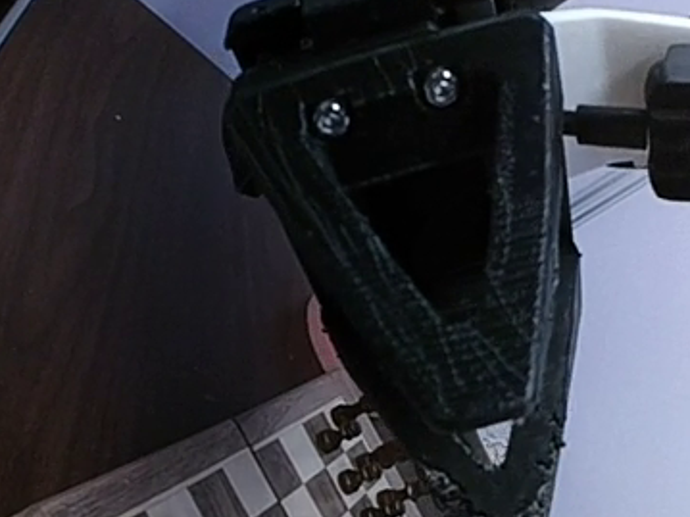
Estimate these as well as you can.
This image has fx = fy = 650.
How much distance separates the camera from pixel (623, 331)? (Unit: mm) Number only. Answer: 799
Can you see whether pixel (216, 198) or pixel (143, 410) is farther from the camera? Answer: pixel (216, 198)
how much behind pixel (498, 81) is pixel (116, 64)
(Unit: mm) Number only. Answer: 371
which is nearer, pixel (394, 139) or pixel (33, 137) Answer: pixel (394, 139)
What's the straight distance from pixel (623, 331) over to pixel (498, 81)? (Unit: mm) Number only. Answer: 775
